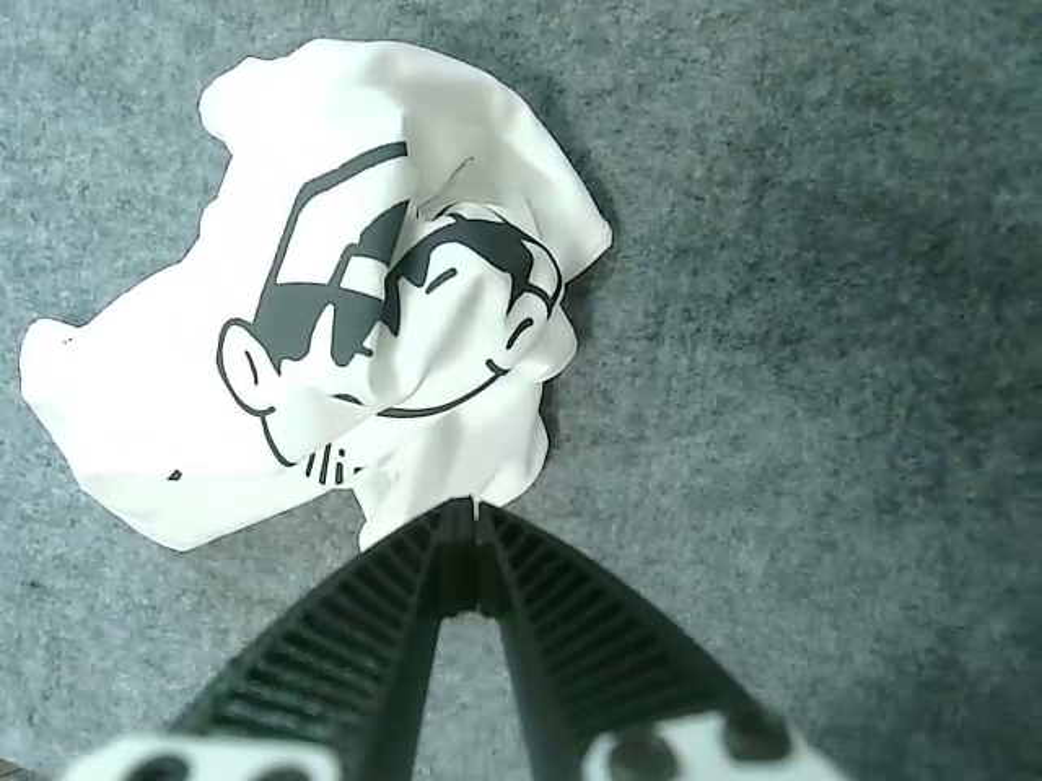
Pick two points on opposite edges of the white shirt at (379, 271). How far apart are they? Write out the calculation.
Physical span ≈ 20.3 cm
Edges: (174, 549), (512, 92)
Span in pixels = √((512 − 174)² + (549 − 92)²) = 568 px
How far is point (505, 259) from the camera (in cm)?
19.6
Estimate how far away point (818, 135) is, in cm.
23.9
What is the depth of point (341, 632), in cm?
9.5
